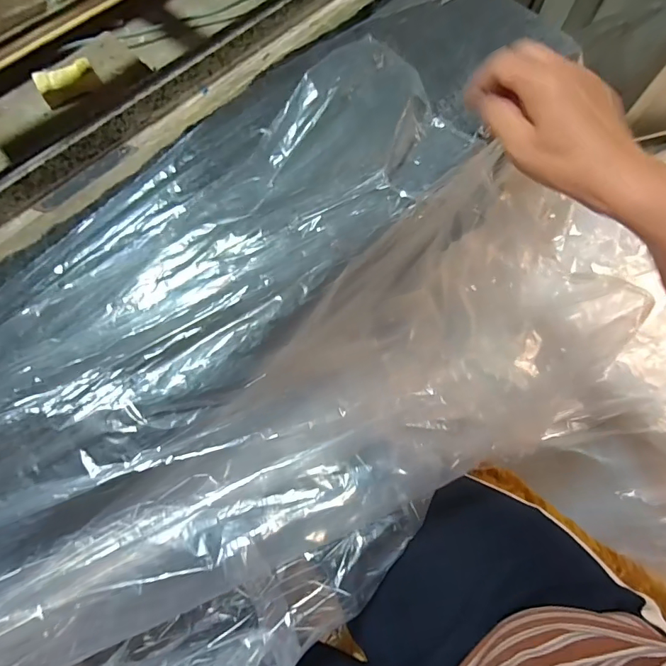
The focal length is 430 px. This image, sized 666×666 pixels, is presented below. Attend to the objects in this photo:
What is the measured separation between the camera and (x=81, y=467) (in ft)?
0.982

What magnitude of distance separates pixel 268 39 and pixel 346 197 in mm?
202

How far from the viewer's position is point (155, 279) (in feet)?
1.137

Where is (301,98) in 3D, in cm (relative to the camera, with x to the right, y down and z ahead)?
(-2.6, -19.6, 36.4)

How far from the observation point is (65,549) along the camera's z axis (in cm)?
30.3

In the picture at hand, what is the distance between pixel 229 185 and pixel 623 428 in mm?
687

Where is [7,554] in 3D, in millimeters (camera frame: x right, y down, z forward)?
(-212, 144, 282)

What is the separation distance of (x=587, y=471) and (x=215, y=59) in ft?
2.678

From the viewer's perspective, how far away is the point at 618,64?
1.116 m

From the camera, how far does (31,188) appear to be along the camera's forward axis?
361 mm

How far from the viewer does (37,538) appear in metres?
0.290

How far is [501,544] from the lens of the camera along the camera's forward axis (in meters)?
0.421

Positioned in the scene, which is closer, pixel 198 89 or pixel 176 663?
pixel 176 663

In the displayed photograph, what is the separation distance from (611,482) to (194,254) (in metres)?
0.756

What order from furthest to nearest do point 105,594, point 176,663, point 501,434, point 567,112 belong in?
1. point 501,434
2. point 176,663
3. point 105,594
4. point 567,112

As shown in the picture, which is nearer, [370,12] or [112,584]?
[112,584]

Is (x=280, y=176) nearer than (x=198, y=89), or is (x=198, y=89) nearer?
(x=280, y=176)

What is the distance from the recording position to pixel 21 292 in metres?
0.338

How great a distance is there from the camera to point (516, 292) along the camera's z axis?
71.2cm

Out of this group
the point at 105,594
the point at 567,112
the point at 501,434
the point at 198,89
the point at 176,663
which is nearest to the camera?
the point at 567,112

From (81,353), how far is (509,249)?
0.679 metres

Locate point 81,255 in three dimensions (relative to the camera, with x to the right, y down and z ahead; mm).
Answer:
(-205, -63, 354)
